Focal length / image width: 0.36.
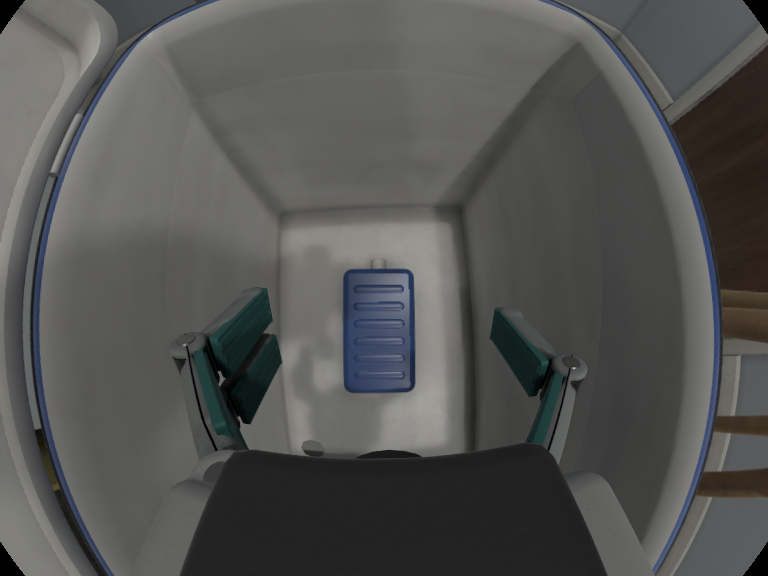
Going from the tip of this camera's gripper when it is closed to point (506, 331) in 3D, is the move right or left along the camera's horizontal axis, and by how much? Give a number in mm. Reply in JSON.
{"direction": "right", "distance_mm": 56}

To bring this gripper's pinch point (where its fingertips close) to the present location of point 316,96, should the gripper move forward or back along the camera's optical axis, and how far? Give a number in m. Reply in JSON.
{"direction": "forward", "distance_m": 0.046}

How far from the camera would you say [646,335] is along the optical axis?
9.9 cm

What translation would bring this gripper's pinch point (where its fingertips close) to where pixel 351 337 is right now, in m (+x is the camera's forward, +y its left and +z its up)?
(0.207, 0.040, -0.041)

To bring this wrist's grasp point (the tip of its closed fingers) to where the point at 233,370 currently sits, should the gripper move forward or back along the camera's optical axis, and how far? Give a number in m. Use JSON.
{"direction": "back", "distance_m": 0.041}

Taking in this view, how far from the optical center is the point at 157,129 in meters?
0.118

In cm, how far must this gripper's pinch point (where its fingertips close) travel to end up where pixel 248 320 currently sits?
6.2

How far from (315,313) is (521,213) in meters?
0.285

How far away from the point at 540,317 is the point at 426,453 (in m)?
0.267

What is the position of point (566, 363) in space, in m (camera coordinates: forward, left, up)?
(0.083, -0.066, -0.027)

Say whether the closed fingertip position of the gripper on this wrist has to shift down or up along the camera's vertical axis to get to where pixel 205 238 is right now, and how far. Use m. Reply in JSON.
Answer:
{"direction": "up", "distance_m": 0.062}

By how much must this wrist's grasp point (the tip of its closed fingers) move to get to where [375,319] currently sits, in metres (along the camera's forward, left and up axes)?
(0.211, 0.010, -0.018)

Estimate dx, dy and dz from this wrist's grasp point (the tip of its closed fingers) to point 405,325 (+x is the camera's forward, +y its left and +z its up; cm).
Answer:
(21.1, -2.7, -2.6)

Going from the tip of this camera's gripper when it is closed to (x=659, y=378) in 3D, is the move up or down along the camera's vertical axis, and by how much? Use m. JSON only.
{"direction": "down", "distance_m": 0.026}

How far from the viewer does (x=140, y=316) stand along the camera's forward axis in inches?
4.68

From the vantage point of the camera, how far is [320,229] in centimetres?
39.1

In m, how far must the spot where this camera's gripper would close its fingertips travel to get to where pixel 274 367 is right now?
0.059

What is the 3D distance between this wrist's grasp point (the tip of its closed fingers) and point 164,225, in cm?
16.0

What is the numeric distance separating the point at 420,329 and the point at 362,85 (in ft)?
0.988

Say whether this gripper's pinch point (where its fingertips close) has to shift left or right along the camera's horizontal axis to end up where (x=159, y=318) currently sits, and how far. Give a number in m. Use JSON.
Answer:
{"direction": "left", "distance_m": 0.144}
